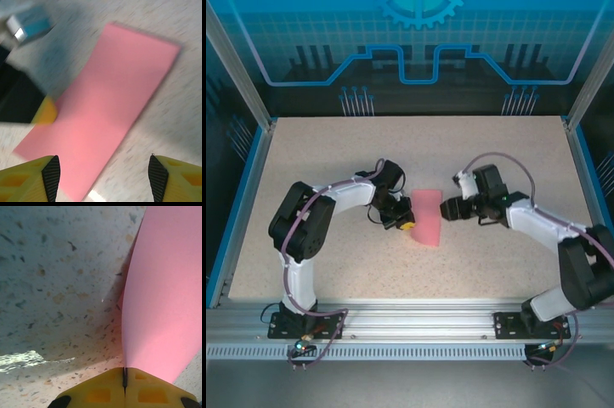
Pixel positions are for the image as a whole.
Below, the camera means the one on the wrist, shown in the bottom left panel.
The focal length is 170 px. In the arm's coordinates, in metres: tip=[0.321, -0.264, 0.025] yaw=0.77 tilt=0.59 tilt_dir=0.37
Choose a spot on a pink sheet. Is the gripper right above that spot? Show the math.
Pink sheet: at (190, 286)
Where the gripper would land: (112, 358)
Gap right in the image ≈ 0.051 m
Gap up in the image ≈ 0.033 m
Image right, in the arm's axes = (cos(yaw), sin(yaw)) = (cos(0.77), sin(0.77)) = (0.718, 0.696)
Image up, in the arm's axes = (-sin(yaw), cos(yaw)) = (-0.696, 0.718)
Move = gap right × image right + gap up × image up = 0.051 × (0.718, 0.696) + 0.033 × (-0.696, 0.718) = (0.014, 0.059) m
Target = tip + move = (0.321, -0.264) + (0.014, 0.059) = (0.335, -0.205) m
Length of the move = √(0.014² + 0.059²) = 0.061 m
Lined up (within 0.02 m)? 0.061 ≥ 0.02, so no
